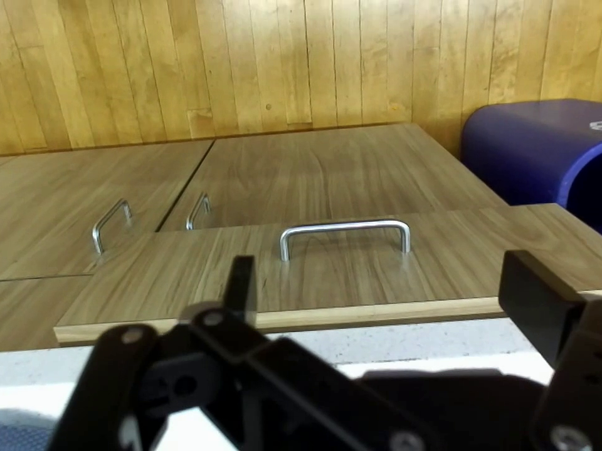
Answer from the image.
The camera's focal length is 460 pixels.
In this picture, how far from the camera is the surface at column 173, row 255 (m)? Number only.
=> 0.407
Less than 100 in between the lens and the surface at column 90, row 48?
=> Yes
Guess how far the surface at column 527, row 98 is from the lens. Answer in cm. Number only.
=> 108.2
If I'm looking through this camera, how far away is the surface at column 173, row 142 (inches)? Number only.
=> 39.3
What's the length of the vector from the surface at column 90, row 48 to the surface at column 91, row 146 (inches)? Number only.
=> 8.7
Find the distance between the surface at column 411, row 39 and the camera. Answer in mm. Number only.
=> 1026
